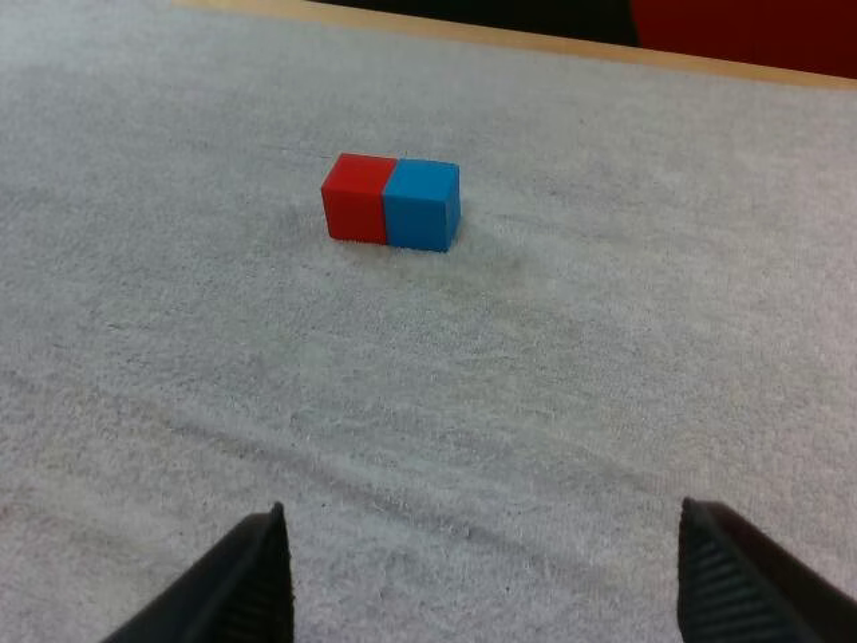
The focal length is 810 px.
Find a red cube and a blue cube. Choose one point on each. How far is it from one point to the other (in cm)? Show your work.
Red cube: pixel (352, 190), depth ~ 50.0 cm
Blue cube: pixel (421, 193), depth ~ 49.4 cm
Difference across the image ~ 4.2 cm
Depth difference = 50.0 - 49.4 = 0.6 cm
Total distance = sqrt(difference across the image**2 + depth difference**2) = sqrt(4.2**2 + 0.6**2) = 4.2 cm
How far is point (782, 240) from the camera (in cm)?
51.3
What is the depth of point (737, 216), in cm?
53.1
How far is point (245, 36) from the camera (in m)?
0.746
